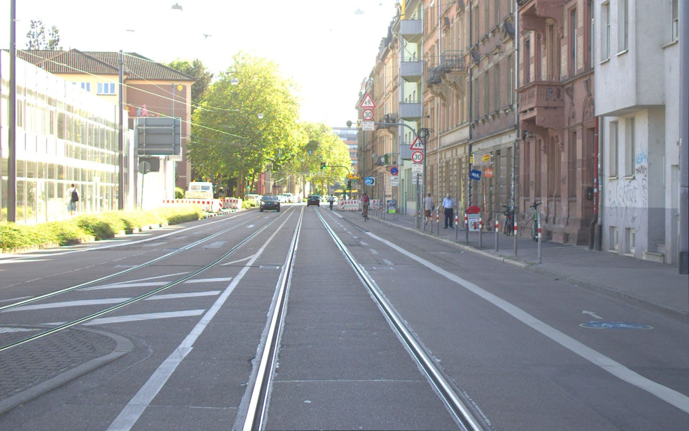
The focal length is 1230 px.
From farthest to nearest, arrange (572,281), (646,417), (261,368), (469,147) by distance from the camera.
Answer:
(469,147) → (572,281) → (261,368) → (646,417)

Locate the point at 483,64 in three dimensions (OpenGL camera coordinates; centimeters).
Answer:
(659, 676, -5721)

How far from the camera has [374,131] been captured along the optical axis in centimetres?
5832

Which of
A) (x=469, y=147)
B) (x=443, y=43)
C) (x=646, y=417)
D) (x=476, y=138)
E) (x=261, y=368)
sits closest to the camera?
(x=646, y=417)

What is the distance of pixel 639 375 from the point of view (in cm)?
1069

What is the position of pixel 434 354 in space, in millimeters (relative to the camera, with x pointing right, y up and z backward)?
(863, -1332, -11537)

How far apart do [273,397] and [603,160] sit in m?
26.7

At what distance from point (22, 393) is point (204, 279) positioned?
37.5 ft

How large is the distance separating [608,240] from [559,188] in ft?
24.6

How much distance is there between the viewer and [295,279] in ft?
68.7

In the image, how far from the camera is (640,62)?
27211mm

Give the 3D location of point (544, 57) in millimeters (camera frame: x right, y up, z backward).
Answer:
(6967, 5268, -42430)

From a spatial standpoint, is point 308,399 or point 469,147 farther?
point 469,147

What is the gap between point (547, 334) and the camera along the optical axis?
13561 mm

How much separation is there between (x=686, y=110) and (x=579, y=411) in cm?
1849

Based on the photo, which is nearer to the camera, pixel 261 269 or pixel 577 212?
pixel 261 269

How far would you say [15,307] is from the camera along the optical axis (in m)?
15.4

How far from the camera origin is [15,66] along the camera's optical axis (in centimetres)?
4887

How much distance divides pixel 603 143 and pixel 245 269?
1489cm

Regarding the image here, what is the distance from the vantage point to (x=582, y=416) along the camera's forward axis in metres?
8.48

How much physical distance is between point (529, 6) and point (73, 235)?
1871 centimetres

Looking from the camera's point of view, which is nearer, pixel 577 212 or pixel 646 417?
pixel 646 417

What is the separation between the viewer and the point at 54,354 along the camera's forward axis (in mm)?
11070
